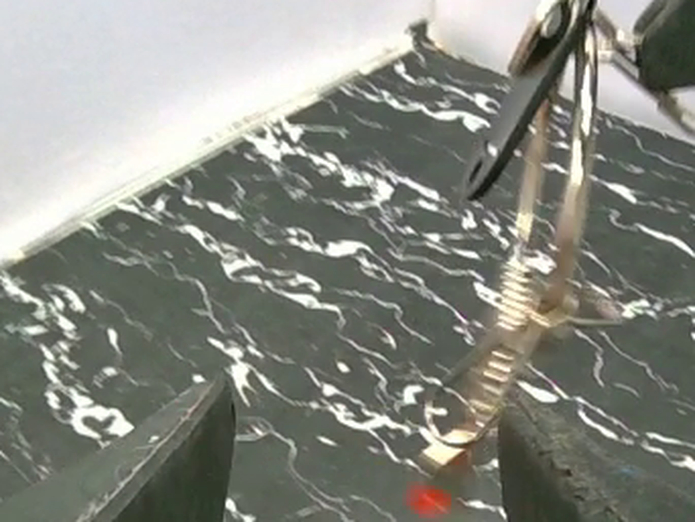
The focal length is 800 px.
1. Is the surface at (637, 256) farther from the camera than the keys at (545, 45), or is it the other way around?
surface at (637, 256)
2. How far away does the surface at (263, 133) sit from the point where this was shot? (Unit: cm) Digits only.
73
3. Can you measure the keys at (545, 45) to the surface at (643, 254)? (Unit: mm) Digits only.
462
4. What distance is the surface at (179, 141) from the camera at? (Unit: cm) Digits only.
71
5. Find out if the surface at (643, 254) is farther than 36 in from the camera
nope
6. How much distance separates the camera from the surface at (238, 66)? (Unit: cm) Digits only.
74
